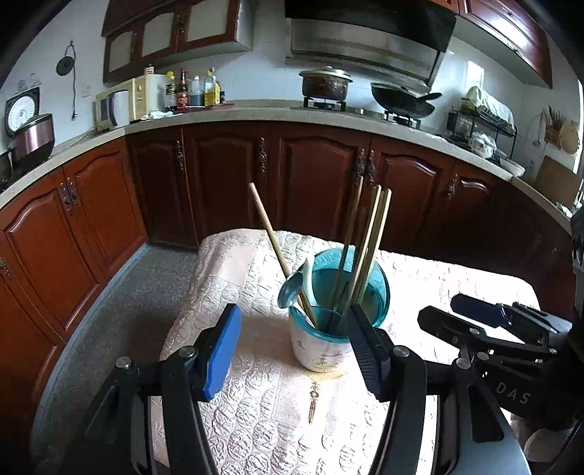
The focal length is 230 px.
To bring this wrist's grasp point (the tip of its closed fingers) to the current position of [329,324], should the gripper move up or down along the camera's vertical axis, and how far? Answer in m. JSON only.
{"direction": "down", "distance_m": 0.059}

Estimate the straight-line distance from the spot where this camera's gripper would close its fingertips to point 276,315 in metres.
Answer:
0.239

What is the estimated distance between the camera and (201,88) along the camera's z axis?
0.960 metres

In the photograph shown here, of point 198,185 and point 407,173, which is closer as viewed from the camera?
point 407,173

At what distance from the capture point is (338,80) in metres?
0.773

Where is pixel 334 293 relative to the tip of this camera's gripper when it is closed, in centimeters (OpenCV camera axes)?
(5.9, 2.3, 17.0)

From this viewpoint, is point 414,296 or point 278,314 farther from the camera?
point 414,296

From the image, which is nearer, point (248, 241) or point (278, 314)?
point (278, 314)

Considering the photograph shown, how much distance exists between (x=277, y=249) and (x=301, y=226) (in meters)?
0.850

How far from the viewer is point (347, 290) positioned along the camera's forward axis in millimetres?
290

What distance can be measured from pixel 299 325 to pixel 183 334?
0.680ft

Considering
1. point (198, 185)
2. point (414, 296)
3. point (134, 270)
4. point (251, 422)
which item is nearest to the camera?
point (251, 422)

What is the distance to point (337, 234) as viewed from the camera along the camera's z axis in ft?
3.463

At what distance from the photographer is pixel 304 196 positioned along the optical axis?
3.155ft

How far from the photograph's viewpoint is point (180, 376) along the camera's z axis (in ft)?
0.210

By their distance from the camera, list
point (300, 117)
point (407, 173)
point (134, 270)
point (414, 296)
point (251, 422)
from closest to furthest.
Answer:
point (251, 422) < point (414, 296) < point (300, 117) < point (407, 173) < point (134, 270)

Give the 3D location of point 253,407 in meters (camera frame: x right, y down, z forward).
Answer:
(-0.050, 0.204, 0.237)

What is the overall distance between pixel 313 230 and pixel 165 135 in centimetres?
85.8

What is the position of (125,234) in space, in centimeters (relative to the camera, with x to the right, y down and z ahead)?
(-95.4, -9.3, 102.3)

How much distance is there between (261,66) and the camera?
40.90 inches

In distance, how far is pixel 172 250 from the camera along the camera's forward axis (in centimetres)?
128.3

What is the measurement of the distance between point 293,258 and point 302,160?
23.02 inches

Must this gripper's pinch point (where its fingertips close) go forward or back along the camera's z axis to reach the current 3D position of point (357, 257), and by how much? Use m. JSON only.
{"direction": "forward", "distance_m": 0.147}

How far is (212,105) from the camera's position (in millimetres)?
1020

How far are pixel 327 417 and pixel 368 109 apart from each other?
1.479 metres

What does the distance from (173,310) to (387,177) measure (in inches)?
45.02

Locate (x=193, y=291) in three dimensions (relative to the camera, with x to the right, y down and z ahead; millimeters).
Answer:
(-183, 77, 389)
